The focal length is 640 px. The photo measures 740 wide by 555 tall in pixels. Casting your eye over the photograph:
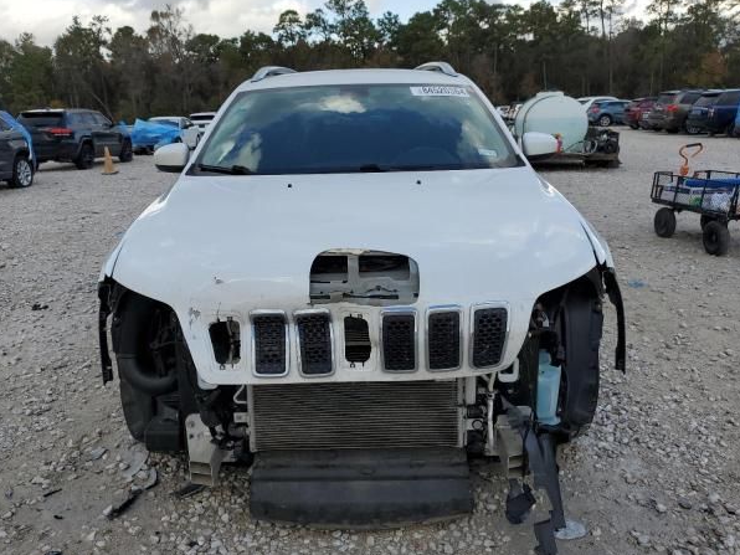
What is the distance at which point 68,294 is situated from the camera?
5931mm

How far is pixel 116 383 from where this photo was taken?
159 inches

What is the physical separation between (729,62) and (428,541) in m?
48.2

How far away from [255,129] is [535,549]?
263cm

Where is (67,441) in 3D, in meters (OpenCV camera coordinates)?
(-1.61, 0.87, 3.41)

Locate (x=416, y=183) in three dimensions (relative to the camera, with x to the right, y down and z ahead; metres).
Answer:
(0.22, -0.45, 3.05)

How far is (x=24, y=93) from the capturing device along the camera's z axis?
54116 mm

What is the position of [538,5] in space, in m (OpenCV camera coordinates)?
(18.14, -29.31, 68.56)

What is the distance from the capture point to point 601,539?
257 cm

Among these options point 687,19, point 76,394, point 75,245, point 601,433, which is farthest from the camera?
point 687,19

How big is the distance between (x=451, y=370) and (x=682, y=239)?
653cm

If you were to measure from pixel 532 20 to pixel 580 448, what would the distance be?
72.9 metres

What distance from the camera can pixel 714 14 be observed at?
156ft

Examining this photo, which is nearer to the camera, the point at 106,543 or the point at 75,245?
the point at 106,543

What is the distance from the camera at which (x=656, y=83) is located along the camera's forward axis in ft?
164

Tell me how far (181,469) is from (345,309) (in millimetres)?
1411

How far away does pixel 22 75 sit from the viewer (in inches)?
2143

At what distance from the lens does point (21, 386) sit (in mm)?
4073

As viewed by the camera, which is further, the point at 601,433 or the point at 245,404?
the point at 601,433

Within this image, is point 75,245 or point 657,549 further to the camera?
point 75,245

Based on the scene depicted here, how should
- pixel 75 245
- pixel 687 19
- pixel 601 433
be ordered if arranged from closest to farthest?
pixel 601 433, pixel 75 245, pixel 687 19

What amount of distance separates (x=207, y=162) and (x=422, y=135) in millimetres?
1205

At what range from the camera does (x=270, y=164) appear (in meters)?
3.44
